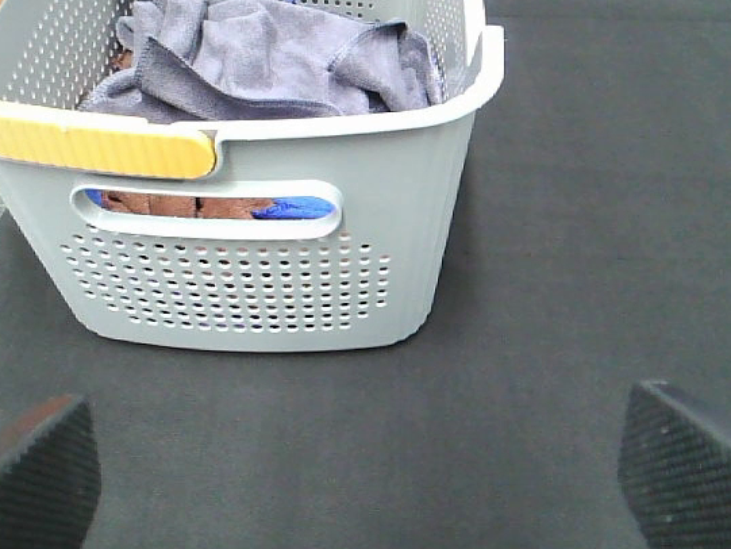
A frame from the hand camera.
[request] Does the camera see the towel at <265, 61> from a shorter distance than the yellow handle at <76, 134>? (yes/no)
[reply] no
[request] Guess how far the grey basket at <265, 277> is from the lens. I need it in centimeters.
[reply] 34.4 cm
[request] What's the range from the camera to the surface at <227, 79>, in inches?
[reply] 18.8 in
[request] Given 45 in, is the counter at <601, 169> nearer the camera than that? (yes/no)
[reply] yes
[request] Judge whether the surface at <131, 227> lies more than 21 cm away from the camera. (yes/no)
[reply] yes
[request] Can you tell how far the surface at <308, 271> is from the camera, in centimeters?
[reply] 34.1 cm
